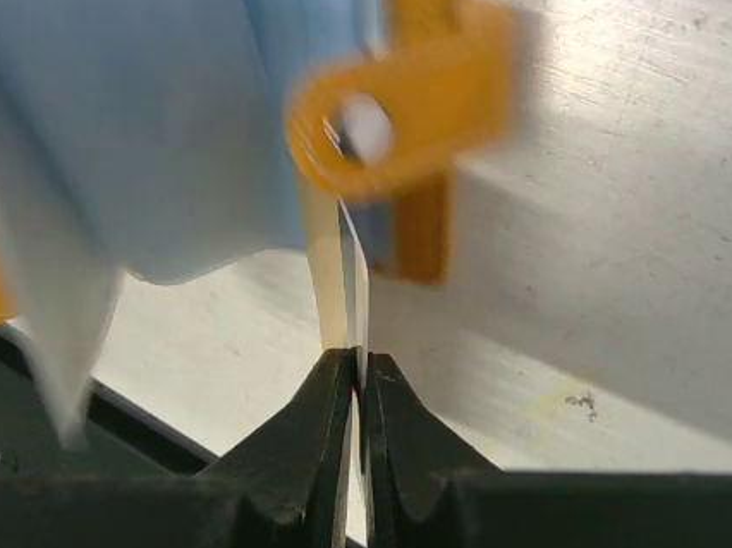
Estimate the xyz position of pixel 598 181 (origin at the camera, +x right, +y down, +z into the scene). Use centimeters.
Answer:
(4.4, -1.7, 12.7)

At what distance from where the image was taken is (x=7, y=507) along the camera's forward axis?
0.032 metres

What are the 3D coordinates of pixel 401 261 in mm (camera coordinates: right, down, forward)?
(8, -3, 149)

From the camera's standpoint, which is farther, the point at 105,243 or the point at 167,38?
the point at 105,243

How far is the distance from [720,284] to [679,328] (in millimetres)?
13

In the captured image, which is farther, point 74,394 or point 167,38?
point 74,394

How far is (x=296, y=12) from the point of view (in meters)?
0.127

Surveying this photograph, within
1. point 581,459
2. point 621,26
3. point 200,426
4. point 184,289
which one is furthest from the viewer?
point 200,426

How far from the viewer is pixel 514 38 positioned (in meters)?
0.122

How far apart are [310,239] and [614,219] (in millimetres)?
68

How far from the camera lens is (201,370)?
22.9cm

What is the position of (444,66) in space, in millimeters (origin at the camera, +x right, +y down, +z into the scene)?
(12, -32, 103)

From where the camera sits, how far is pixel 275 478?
0.078 m

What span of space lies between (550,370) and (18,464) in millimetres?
327

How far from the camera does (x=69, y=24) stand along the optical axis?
0.111 meters

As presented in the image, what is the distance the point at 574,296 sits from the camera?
0.141m

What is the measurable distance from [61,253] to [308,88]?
6.6cm

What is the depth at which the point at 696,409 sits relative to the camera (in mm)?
139

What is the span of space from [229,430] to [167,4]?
159 millimetres

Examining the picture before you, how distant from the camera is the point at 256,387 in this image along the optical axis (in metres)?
0.218

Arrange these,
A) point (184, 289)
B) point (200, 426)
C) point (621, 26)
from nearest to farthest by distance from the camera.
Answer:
point (621, 26), point (184, 289), point (200, 426)

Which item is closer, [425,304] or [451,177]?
[451,177]

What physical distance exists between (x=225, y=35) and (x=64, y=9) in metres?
0.028
